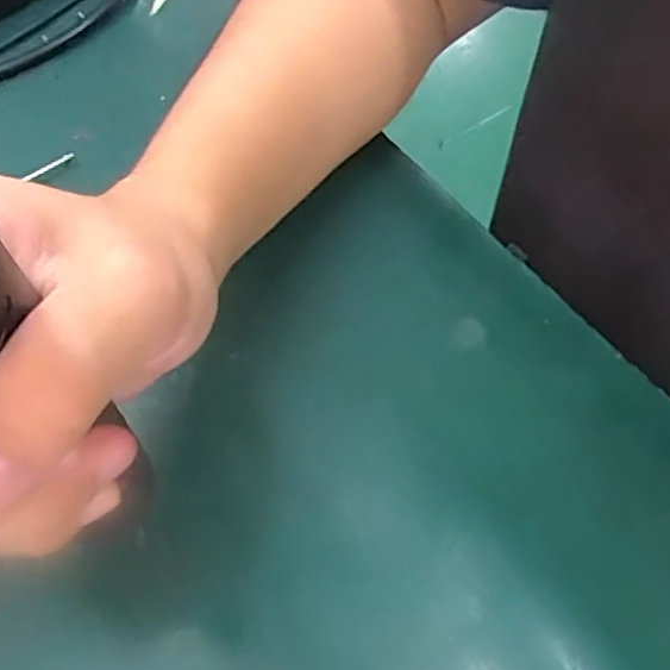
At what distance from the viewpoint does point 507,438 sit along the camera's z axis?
0.933 ft

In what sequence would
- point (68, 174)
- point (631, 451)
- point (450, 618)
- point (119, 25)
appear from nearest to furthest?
point (450, 618) < point (631, 451) < point (68, 174) < point (119, 25)

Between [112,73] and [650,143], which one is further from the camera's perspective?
[112,73]

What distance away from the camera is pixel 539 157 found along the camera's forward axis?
356 mm

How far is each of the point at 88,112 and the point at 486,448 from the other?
240 mm

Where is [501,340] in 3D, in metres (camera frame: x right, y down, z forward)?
(0.067, 0.001, 0.304)

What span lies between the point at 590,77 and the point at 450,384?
14.5 centimetres

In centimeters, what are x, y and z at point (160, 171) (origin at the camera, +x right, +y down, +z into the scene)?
(-5.4, -5.0, 21.5)

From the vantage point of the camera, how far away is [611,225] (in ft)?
1.11

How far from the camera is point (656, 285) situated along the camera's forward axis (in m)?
0.32

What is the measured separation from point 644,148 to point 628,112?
0.053 feet

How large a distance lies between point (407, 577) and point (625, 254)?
0.17 m

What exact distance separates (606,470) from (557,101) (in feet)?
0.53

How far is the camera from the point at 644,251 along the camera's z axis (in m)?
0.33

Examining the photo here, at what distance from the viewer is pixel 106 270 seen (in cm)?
14.6

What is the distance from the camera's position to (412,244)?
31.9cm

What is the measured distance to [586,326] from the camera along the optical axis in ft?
1.03

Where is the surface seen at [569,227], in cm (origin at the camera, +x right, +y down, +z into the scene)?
(11.1, -5.3, 35.6)

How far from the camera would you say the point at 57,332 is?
12.8cm

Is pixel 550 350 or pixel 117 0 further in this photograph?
pixel 117 0

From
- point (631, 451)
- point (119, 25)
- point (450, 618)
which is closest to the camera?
point (450, 618)

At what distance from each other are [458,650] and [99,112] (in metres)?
0.28

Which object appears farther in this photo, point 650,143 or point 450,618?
point 650,143
